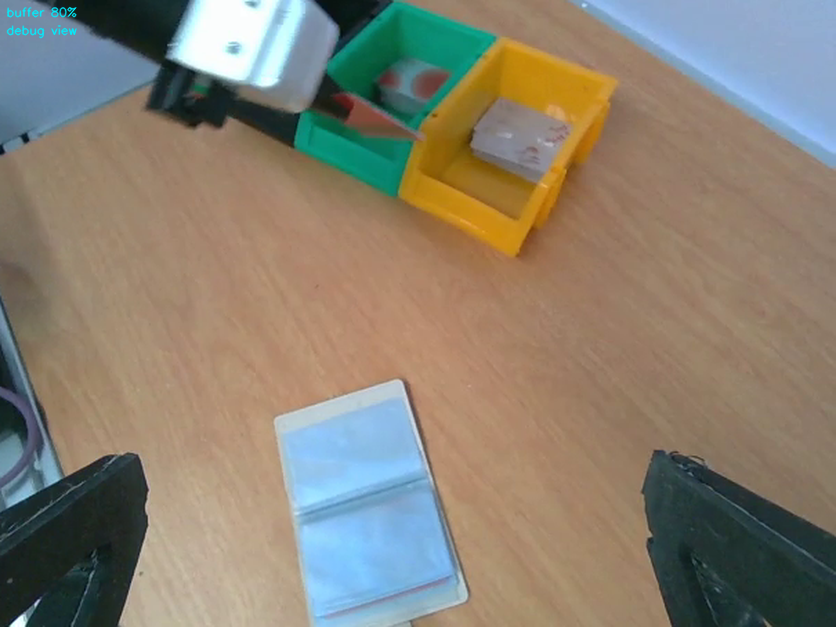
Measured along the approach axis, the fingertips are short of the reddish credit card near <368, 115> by 10.5 inches.
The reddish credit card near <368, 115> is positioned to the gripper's left.
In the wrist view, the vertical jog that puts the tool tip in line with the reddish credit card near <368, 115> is 1.0 inches up.
